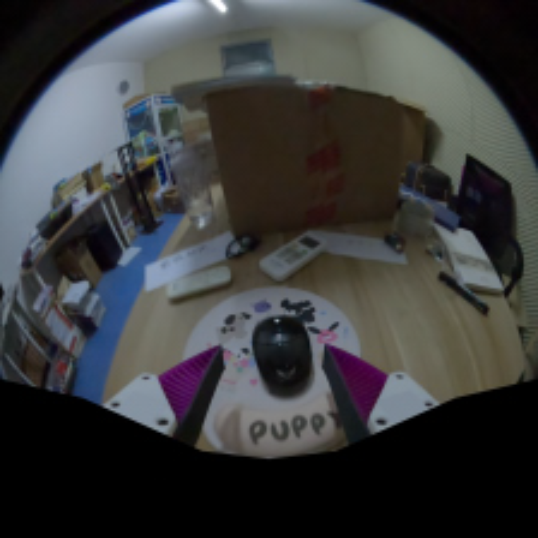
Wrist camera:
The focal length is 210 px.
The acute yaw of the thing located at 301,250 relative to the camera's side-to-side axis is 40°.
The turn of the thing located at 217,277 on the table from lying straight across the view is 17°.
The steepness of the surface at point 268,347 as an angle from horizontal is 22°.
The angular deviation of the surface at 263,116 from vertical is 1°.
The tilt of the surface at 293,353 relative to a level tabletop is 22°.
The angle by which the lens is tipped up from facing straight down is 49°.
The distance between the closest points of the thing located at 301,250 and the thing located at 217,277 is 5.2cm.
